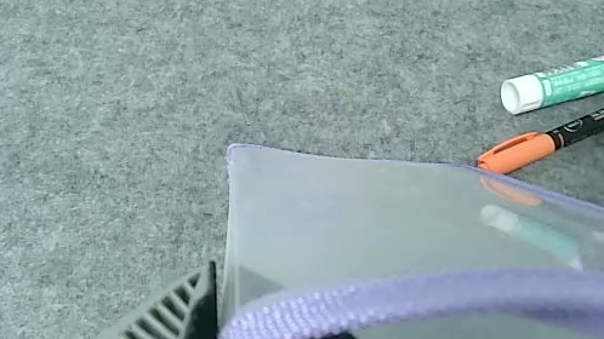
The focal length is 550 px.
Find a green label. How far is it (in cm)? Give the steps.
Pixel: (588, 76)
Edge pixels: (576, 63), (585, 95)
Apparent size = √((585 − 576)² + (95 − 63)²) = 33 px
Physical size ≈ 1.8 cm
Depth = focal length × physical size / apparent size = 550 × 1.8 / 33 = 30.0 cm
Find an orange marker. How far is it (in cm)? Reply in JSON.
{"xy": [529, 147], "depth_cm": 28.8}
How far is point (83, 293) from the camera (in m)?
0.28
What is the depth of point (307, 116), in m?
0.32
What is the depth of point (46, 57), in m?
0.34
